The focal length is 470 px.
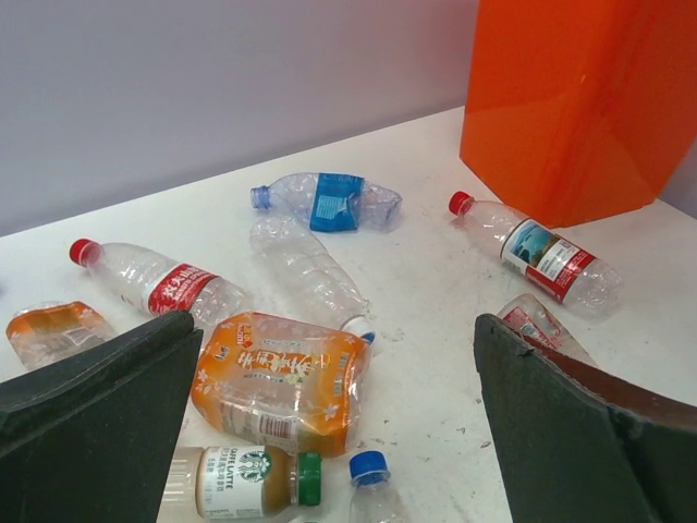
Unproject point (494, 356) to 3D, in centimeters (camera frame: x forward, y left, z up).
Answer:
(12.7, -4.0, -2.6)

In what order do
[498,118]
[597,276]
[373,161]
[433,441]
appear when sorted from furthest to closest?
[373,161]
[498,118]
[597,276]
[433,441]

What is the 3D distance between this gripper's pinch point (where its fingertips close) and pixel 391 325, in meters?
0.383

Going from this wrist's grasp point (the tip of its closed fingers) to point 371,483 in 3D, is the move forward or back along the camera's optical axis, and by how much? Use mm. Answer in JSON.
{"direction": "forward", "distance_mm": 218}

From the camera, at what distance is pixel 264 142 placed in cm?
76.1

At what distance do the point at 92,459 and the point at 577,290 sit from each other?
0.533 m

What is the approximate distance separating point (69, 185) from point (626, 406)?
71.5cm

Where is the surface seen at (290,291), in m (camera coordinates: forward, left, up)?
(0.532, 0.065, -0.034)

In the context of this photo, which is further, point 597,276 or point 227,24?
point 227,24

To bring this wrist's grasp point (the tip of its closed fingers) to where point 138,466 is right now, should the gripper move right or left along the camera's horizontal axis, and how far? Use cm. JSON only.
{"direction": "left", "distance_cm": 4.4}

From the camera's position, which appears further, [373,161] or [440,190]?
[373,161]

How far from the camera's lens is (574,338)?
1.693 feet

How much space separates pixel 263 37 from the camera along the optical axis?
66.0 cm

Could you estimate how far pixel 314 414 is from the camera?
0.380 meters

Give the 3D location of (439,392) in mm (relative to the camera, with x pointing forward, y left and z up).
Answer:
(464, -90, -130)

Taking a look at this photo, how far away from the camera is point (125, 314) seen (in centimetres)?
52.4

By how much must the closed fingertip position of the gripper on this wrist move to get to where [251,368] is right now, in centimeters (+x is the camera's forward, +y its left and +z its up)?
(25.6, 7.9, -7.4)

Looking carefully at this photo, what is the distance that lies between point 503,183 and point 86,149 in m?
0.578

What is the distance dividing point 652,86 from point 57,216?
0.768m

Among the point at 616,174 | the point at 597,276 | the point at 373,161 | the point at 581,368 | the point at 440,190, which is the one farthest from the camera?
the point at 373,161

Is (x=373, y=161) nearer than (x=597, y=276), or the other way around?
(x=597, y=276)

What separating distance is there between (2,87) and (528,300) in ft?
2.052

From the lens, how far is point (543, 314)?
467 millimetres

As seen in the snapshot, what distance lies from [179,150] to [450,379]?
1.642ft

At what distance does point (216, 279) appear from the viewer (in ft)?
1.654

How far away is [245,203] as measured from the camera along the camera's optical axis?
68.3 centimetres

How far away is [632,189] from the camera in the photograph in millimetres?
651
